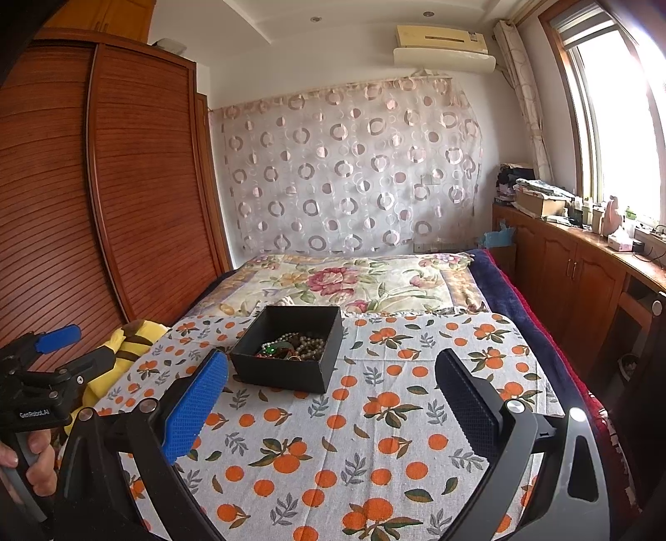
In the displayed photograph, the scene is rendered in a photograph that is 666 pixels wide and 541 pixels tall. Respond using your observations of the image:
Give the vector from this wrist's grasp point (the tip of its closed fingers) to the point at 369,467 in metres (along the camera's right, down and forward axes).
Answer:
(0.035, 0.146, 0.070)

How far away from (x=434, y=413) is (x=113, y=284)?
1.067 metres

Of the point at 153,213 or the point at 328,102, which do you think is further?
the point at 328,102

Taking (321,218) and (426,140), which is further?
(321,218)

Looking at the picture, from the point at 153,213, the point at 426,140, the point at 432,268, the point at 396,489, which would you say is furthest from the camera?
the point at 426,140

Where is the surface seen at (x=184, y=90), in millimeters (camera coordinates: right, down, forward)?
(-828, -1066, 958)

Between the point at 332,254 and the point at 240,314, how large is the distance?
1.406 metres

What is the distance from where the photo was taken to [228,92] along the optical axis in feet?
5.989

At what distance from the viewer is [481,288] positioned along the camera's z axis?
3.386 feet

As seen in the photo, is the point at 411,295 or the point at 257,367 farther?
the point at 411,295

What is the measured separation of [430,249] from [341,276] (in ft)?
3.879

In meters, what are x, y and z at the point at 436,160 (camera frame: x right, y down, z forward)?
(0.863, -0.991, 1.813)

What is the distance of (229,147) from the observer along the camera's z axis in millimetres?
2035

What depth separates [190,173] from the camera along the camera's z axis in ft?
3.778

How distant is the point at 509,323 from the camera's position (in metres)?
0.358

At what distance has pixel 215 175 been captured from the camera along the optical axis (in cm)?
215.5

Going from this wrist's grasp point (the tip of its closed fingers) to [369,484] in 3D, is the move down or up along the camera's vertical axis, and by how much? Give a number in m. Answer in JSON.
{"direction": "down", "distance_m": 0.154}

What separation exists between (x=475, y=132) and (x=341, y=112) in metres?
1.145

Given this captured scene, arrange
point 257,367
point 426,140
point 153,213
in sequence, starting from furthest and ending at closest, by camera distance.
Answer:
point 426,140, point 153,213, point 257,367

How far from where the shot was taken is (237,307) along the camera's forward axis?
1057mm

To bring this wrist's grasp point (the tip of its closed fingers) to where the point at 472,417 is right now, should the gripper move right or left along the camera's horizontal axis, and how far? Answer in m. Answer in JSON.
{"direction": "right", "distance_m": 0.048}

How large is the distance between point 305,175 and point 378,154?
64.1cm

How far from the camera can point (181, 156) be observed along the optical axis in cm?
106.5

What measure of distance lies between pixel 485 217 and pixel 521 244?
0.538 metres

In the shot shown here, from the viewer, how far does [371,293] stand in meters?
1.117

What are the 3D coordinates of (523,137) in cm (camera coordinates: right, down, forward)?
(171.6, -127.6, 153.3)

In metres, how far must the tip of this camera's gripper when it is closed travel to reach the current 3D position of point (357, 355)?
0.248
